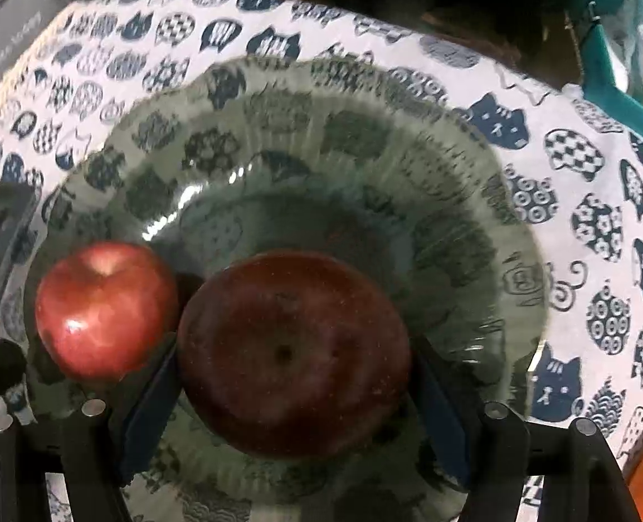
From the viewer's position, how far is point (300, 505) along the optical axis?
13.9cm

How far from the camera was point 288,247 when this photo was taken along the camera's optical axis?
0.181 meters

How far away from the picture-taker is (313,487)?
141 millimetres

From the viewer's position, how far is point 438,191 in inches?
6.83

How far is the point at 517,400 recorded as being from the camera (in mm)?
127

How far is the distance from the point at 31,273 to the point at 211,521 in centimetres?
16.8

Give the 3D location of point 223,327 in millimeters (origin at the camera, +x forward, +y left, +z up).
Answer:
(89, 26, -18)

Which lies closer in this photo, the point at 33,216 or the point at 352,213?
the point at 352,213

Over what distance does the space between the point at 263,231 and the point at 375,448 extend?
126mm

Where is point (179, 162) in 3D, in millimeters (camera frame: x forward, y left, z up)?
(202, 91, 64)

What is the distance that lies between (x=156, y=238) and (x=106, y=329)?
0.089 metres

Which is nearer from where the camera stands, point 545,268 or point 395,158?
point 545,268

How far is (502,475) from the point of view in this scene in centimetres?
5.2

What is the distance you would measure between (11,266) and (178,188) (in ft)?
0.543

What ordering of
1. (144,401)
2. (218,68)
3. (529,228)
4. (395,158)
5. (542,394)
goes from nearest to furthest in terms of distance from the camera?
(144,401) < (542,394) < (529,228) < (395,158) < (218,68)

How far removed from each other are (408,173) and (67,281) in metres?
0.176

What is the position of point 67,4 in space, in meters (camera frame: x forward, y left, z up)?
(0.279, 0.351, 0.365)

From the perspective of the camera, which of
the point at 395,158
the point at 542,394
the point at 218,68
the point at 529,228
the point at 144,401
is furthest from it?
the point at 218,68

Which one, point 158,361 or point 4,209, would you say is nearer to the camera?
point 158,361

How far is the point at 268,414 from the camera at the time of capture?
80 mm

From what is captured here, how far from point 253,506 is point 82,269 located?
0.469 feet

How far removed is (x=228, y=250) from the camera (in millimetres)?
184

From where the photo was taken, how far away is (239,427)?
81 millimetres
